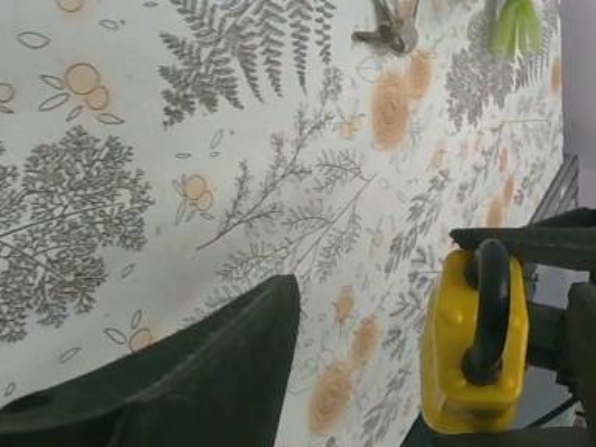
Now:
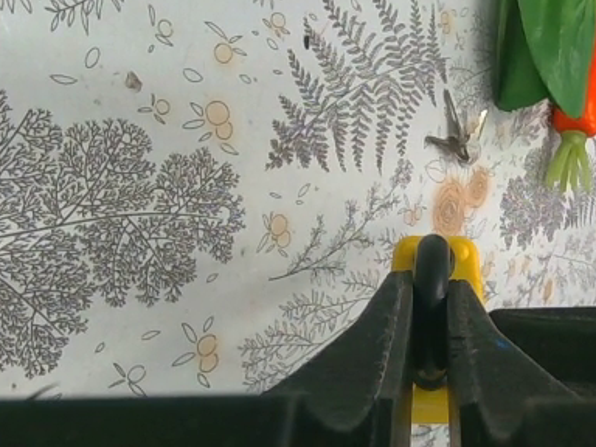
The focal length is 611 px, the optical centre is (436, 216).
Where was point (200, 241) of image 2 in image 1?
[102, 235]
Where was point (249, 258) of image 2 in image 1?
[167, 235]
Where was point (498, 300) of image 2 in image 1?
[454, 186]
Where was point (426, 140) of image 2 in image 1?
[352, 38]
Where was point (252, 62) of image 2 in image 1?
[112, 0]
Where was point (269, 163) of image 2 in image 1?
[166, 121]
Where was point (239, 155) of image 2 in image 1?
[126, 123]
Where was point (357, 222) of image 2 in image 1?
[288, 155]
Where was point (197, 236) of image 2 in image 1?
[97, 232]
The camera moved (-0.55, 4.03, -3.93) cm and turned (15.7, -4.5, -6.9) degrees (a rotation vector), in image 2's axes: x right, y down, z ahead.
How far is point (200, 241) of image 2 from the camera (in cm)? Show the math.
Same point in image 1: (102, 235)
Lens distortion: small
Without the rotation = (102, 235) rotated by (-15.7, 4.5, 6.9) degrees = (141, 365)
Disparity in y = 365 − 241 = 124 px
Pixels from centre = 365 − 216 = 149 px
Depth = (focal length × move down − pixels from centre × move ahead) ÷ disparity = (611 × 4.03 − 149 × (-3.93)) ÷ 124 = (2462.33 − (-585.57)) ÷ 124 = 3047.9 ÷ 124 = 24.6 cm
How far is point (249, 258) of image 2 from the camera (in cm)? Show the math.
Same point in image 1: (167, 235)
Lens distortion: small
Without the rotation = (167, 235) rotated by (-15.7, 4.5, 6.9) degrees = (203, 374)
Disparity in y = 374 − 258 = 116 px
Pixels from centre = 374 − 216 = 158 px
Depth = (focal length × move down − pixels from centre × move ahead) ÷ disparity = (611 × 4.03 − 158 × (-3.93)) ÷ 116 = (2462.33 − (-620.94)) ÷ 116 = 3083.27 ÷ 116 = 26.6 cm
